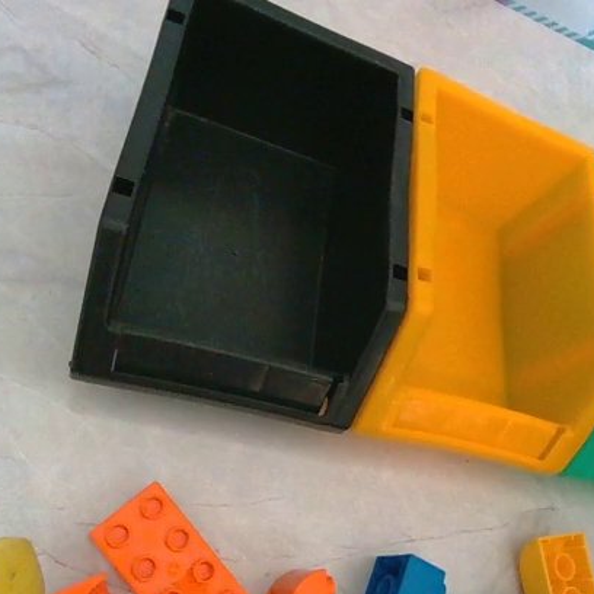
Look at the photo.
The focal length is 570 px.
Suppose the orange eight-stud brick @ column 172, row 571 gets nudged to the right in the picture; would it end up more centred? -> yes
If the photo were rotated 360 degrees, which side would the yellow-orange bin @ column 475, row 424 end up on, right or left? -> right
